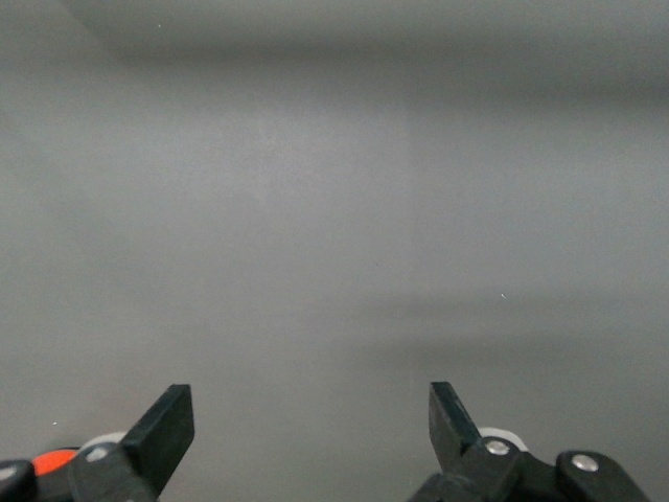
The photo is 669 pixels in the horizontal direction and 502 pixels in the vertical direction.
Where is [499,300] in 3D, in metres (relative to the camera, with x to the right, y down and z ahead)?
(0.239, 0.067, 0.598)

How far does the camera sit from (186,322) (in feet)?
2.026

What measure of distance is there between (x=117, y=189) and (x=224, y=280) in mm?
207

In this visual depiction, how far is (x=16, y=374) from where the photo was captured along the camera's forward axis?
0.637 m

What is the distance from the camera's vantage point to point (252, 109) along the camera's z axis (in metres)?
0.577

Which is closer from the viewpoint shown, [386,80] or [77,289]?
[386,80]

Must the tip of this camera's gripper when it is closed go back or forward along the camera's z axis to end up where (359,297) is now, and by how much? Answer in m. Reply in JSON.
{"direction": "forward", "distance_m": 0.440}

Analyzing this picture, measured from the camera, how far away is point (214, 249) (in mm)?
602

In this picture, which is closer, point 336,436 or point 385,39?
point 385,39

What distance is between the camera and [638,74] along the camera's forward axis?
0.554 metres

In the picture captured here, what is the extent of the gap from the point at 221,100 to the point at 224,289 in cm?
27.4

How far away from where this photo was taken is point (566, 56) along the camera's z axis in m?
0.554

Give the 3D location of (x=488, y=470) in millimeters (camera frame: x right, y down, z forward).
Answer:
(36, 52, 97)

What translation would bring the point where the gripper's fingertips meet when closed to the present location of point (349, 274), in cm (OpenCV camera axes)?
(2.8, -3.4, 43.6)

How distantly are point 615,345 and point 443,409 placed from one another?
2.011 ft

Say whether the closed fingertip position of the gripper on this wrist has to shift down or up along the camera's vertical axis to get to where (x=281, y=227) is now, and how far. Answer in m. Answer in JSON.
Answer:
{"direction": "up", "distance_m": 0.103}

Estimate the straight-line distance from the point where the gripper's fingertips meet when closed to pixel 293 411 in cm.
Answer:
50.2

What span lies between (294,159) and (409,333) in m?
0.307

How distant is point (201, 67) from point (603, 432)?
81.0 cm

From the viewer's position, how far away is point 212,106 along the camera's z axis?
57.8 cm

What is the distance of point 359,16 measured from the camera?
55.7 centimetres

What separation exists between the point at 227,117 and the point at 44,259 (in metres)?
0.356

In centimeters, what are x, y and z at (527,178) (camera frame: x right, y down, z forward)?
(27.1, -11.0, 57.6)

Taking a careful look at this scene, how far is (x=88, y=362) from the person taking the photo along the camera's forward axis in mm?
631

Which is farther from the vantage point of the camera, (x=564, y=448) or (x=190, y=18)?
(x=564, y=448)
